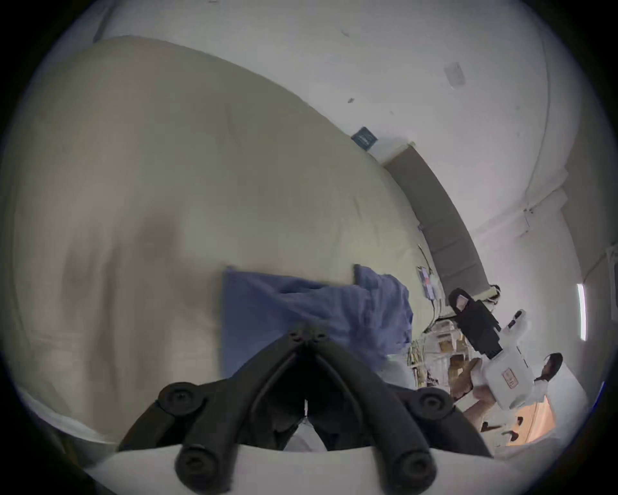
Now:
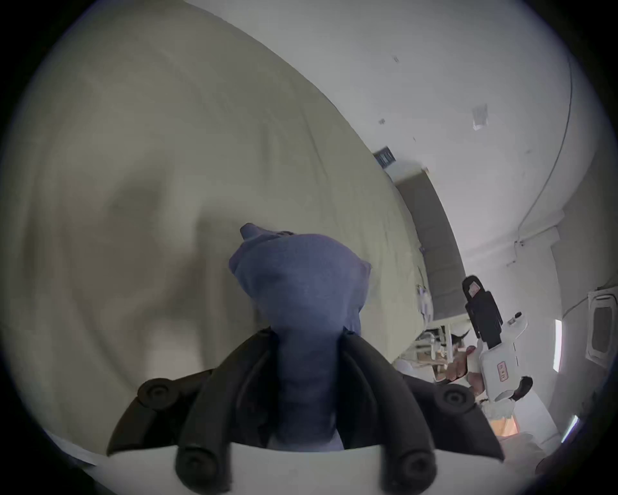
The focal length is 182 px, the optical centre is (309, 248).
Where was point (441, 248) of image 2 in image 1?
[443, 224]
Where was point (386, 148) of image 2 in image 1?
[364, 128]
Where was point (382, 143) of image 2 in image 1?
[358, 124]
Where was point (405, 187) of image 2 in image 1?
[394, 166]
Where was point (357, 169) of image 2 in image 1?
[306, 141]
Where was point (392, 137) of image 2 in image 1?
[368, 117]
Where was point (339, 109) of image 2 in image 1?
[302, 98]
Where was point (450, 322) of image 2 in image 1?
hidden
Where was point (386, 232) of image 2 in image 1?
[353, 204]
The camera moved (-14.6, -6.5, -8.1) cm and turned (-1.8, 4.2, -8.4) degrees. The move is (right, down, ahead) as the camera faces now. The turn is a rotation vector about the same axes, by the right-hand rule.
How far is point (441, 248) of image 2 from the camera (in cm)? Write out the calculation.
In image 1: (443, 224)
Lens distortion: too large to triangulate
Depth ≈ 103.8 cm
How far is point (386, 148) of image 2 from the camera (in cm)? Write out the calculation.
In image 1: (364, 128)
Lens distortion: too large to triangulate
Depth ≈ 113.3 cm
